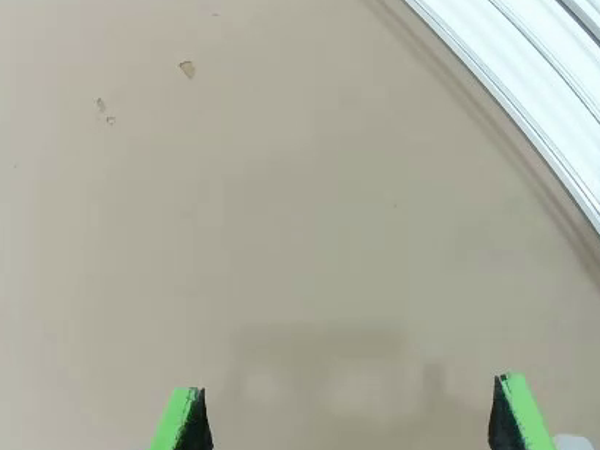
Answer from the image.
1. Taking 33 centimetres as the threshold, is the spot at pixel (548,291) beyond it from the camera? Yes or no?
No
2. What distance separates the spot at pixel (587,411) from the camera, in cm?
21.9 centimetres
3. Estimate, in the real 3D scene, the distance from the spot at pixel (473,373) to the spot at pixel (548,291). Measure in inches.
2.1 inches
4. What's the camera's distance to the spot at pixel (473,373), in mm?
233 millimetres
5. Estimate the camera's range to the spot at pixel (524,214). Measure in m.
0.239 metres
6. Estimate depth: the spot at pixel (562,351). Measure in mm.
226 millimetres
